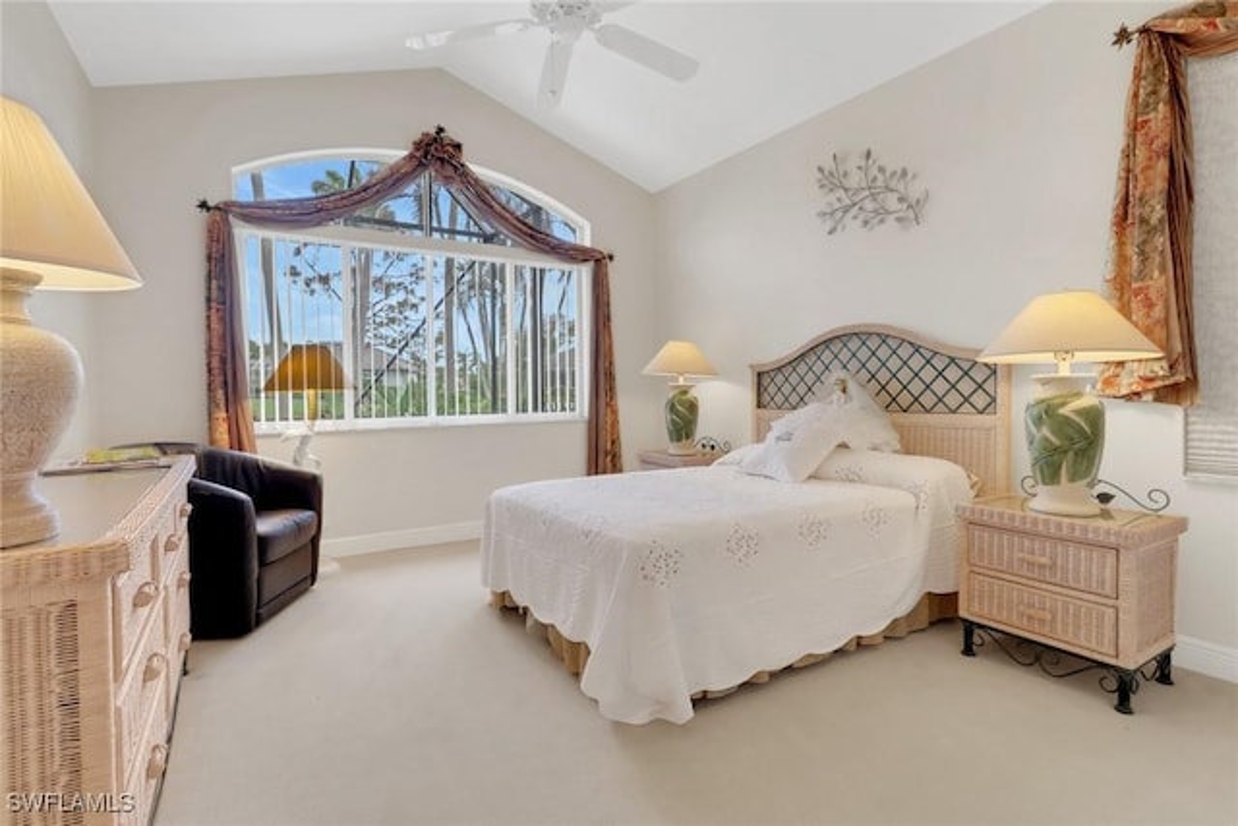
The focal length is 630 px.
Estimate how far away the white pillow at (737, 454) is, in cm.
380.8
